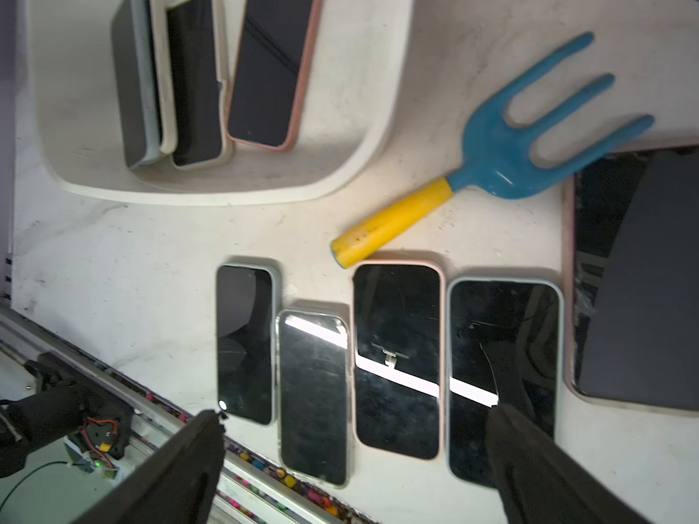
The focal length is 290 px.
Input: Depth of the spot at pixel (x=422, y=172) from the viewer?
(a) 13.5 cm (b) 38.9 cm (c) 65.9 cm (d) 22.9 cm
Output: d
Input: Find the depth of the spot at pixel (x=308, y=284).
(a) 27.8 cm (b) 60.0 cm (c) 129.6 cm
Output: a
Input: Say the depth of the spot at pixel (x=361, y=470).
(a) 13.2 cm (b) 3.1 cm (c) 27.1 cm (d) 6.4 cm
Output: c
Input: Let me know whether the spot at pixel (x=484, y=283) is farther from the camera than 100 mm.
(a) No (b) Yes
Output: b
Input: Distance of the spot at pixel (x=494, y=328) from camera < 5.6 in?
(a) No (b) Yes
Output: a
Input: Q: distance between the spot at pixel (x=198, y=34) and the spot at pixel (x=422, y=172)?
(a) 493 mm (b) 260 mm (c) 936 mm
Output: b
